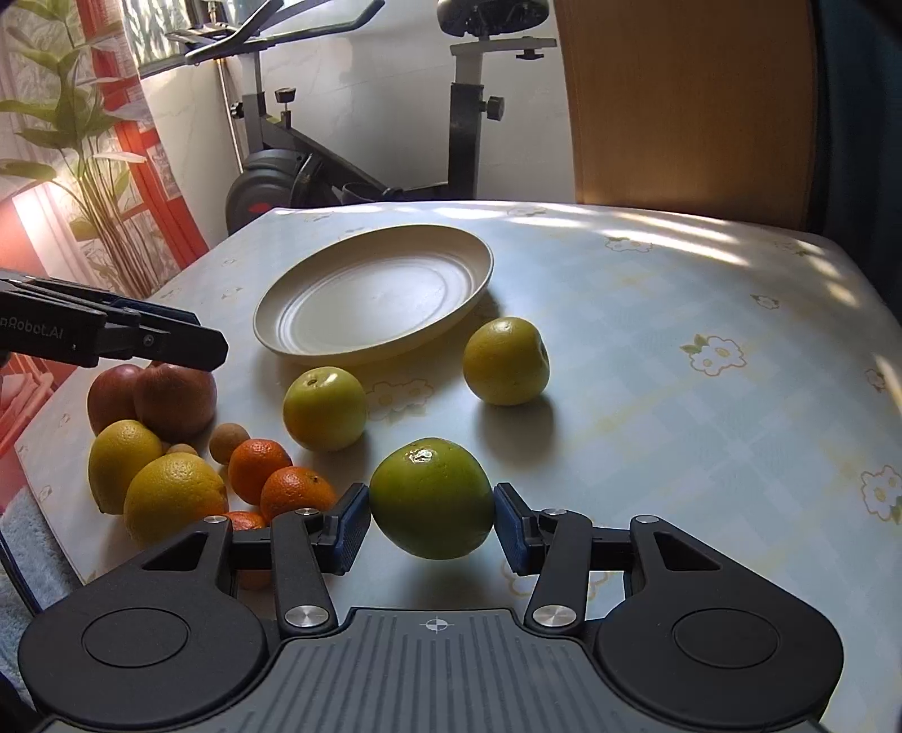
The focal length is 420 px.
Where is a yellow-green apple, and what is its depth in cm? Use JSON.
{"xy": [324, 408], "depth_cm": 21.2}
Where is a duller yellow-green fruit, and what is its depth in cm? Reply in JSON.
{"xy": [505, 361], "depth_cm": 20.7}
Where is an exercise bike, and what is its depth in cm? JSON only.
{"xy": [349, 169], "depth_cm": 90.7}
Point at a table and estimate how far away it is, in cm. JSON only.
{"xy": [648, 349], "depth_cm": 24.5}
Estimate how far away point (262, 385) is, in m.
0.298
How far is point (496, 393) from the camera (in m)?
0.217
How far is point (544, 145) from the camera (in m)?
0.952
